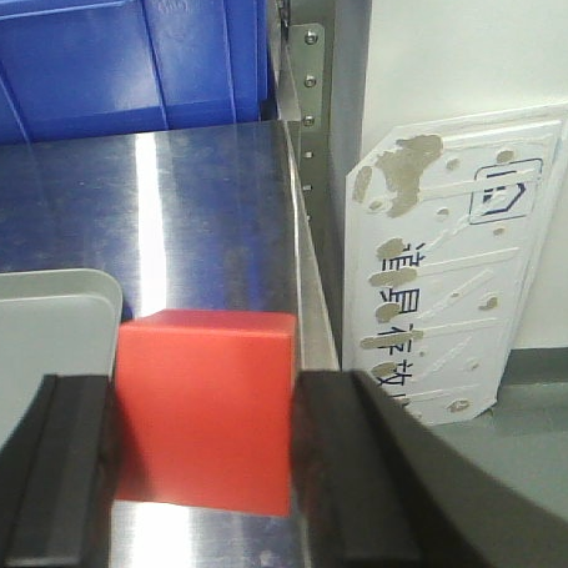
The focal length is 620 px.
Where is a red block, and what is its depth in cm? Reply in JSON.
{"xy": [204, 406], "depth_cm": 11.0}
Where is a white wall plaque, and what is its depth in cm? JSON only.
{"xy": [453, 256], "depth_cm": 96.5}
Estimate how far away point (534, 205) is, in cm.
92.2
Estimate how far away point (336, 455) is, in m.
0.09
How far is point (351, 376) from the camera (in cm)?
11.0
